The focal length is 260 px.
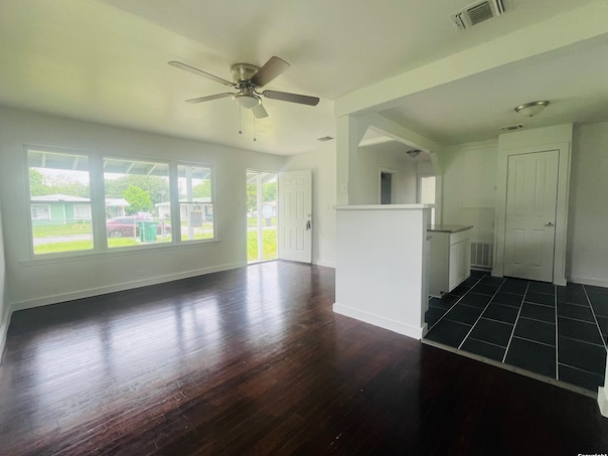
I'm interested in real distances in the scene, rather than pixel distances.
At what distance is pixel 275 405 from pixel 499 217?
477 centimetres

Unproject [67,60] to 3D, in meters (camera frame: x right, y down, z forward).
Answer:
(-1.95, -1.38, 2.16)

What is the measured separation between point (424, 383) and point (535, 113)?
338cm

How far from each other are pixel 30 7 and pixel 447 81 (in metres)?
2.92

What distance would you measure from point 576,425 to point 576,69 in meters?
2.81

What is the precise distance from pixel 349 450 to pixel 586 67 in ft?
11.6

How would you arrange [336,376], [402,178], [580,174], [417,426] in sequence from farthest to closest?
[402,178], [580,174], [336,376], [417,426]

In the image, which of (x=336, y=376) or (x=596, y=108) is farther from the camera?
(x=596, y=108)

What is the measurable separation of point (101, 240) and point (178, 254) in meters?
1.17

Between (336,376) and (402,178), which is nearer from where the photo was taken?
(336,376)

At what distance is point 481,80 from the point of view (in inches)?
91.8

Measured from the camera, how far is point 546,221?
13.6 feet

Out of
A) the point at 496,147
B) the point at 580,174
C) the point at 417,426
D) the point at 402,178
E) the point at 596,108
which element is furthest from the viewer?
the point at 402,178

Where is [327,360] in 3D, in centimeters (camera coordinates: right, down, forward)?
(19, 108, 217)

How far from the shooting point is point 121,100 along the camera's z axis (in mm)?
2969

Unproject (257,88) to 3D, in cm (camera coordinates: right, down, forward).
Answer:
(-41, -123, 231)

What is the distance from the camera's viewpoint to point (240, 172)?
5553 millimetres

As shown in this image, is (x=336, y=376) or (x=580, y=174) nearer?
(x=336, y=376)

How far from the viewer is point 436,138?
15.4 ft

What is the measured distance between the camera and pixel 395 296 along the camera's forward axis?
268 cm

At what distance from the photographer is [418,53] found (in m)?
2.12

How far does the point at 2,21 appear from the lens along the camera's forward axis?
5.51 ft

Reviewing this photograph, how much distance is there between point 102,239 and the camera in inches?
154
